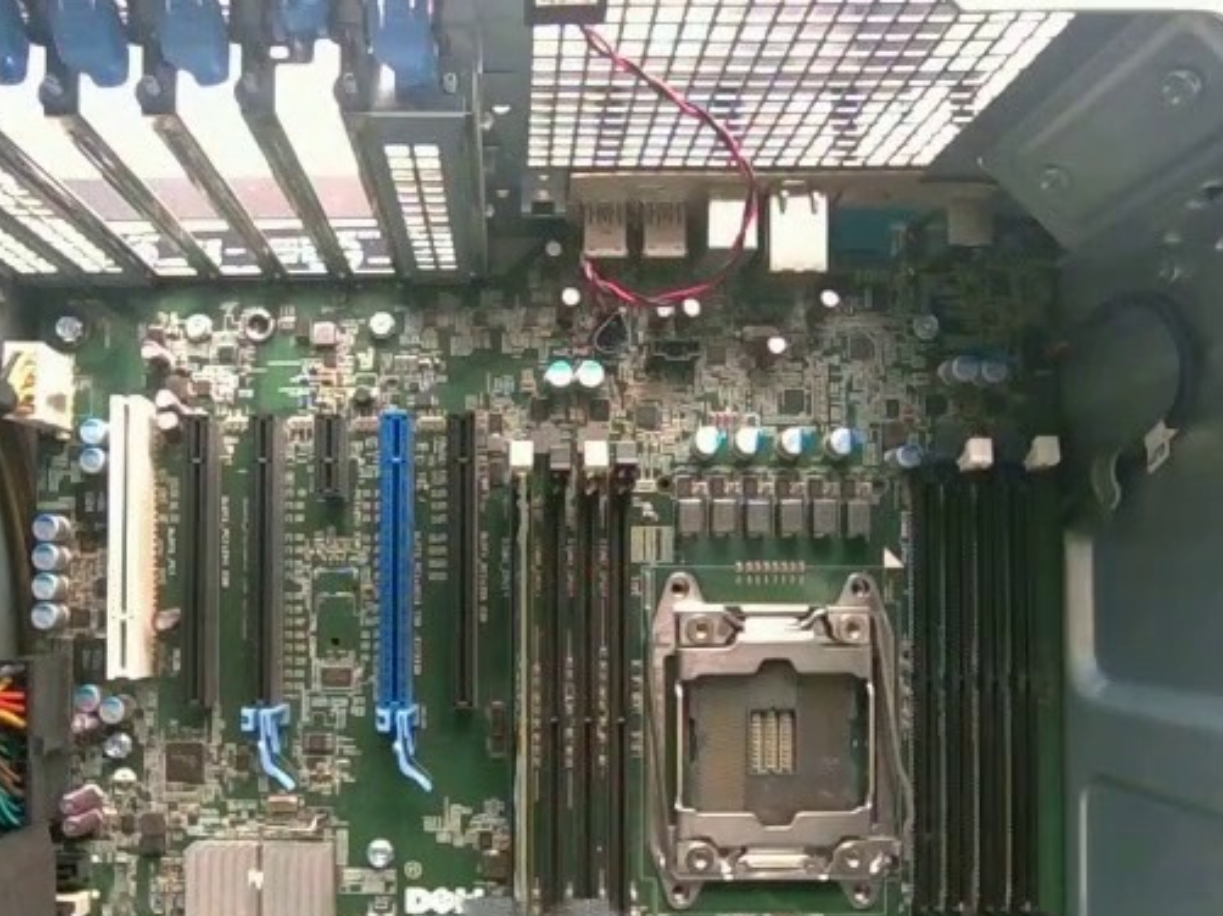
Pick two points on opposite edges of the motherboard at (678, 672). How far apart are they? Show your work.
Physical span ≈ 30.6 cm
Edge pixels: (76, 699), (1057, 656)
Span in the image = sqrt((1057 - 76)^2 + (699 - 656)^2) = 982 px
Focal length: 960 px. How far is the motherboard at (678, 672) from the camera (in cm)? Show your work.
Depth = focal length * physical span / span in the image = 960 * 30.6 / 982 = 29.9 cm
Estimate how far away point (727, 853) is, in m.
0.296
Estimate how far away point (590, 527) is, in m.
0.300
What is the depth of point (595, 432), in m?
0.299
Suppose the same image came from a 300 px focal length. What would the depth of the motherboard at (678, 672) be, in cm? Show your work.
Depth = focal length * physical span / span in the image = 300 * 30.6 / 982 = 9.3 cm
